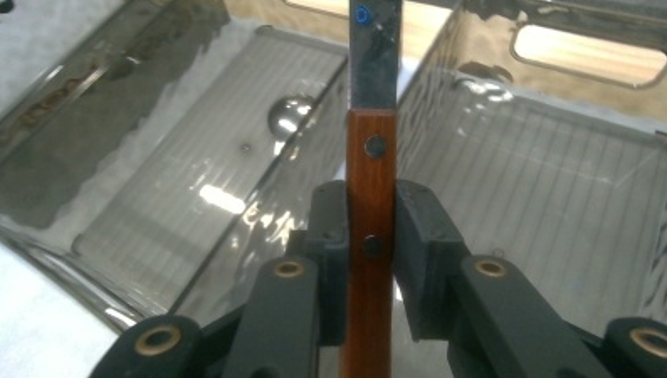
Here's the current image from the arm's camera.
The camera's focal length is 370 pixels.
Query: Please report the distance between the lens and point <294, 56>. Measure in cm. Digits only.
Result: 33
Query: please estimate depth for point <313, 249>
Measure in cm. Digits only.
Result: 7
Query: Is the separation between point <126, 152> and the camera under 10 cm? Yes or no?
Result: no
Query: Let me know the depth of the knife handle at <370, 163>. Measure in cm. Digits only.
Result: 9
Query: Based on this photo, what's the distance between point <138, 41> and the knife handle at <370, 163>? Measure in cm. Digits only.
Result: 25
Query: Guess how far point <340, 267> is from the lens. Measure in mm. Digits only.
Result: 70
